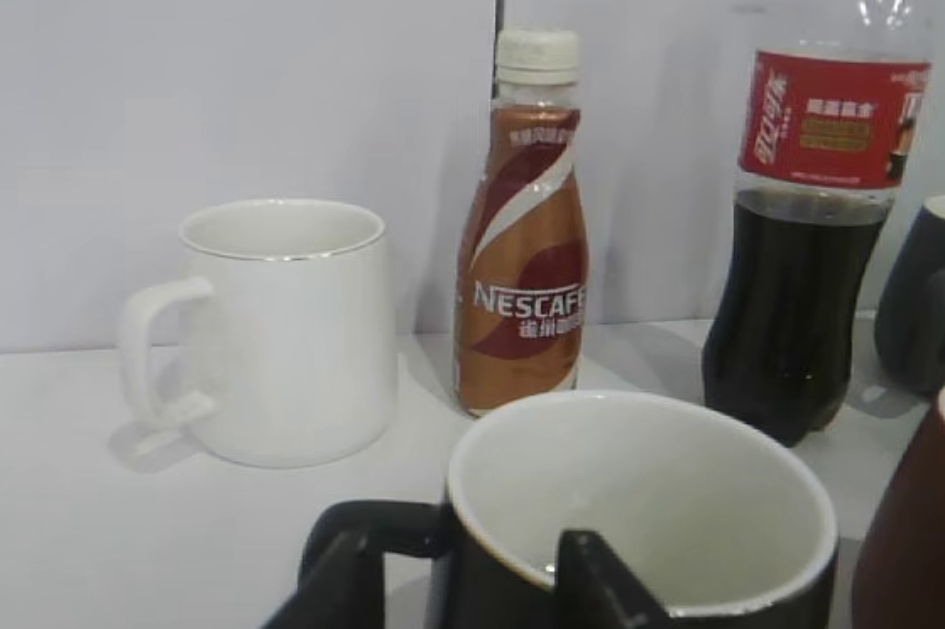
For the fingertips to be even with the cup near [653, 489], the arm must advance 8.4 cm.
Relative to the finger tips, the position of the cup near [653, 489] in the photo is higher.
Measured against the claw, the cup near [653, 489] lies right.
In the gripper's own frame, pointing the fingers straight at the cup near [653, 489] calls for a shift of 4.8 cm right and 3.1 cm down.
